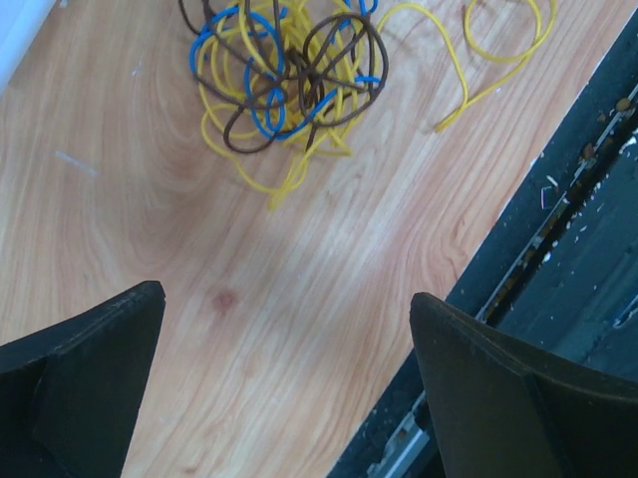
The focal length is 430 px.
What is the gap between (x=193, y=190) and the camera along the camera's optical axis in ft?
0.71

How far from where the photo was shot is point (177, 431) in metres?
0.27

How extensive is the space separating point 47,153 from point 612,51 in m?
0.28

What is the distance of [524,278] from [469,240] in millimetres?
48

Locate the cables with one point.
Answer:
[286, 80]

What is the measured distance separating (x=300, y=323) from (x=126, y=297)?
0.448 ft

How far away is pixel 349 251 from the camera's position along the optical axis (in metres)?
0.24

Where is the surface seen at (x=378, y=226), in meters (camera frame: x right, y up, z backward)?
(0.031, 0.007, -0.234)

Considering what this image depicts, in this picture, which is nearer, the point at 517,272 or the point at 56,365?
the point at 56,365

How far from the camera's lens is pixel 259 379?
260 millimetres

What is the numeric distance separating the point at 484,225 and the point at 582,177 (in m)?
0.06

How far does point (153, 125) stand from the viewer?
203 millimetres

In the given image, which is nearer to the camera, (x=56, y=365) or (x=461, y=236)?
(x=56, y=365)

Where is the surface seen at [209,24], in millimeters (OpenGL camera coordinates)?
(-47, 92, -181)

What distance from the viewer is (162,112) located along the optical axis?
20.2 cm

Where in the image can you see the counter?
(6, 249)

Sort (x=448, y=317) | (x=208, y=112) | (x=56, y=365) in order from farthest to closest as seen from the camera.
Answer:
(x=208, y=112) > (x=448, y=317) > (x=56, y=365)

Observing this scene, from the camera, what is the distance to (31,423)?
0.07 m

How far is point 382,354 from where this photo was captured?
0.860 ft
